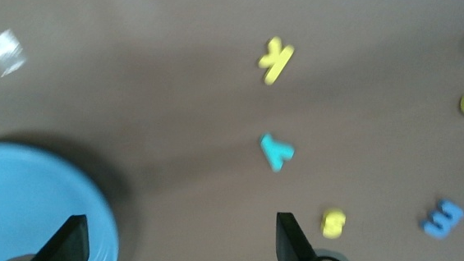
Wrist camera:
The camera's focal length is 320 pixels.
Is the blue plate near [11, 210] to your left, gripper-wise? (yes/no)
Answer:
Yes
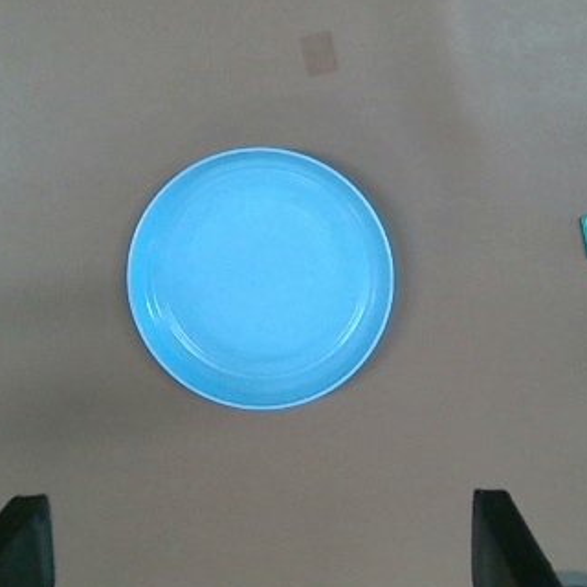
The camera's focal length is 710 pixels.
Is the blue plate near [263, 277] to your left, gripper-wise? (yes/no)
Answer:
Yes
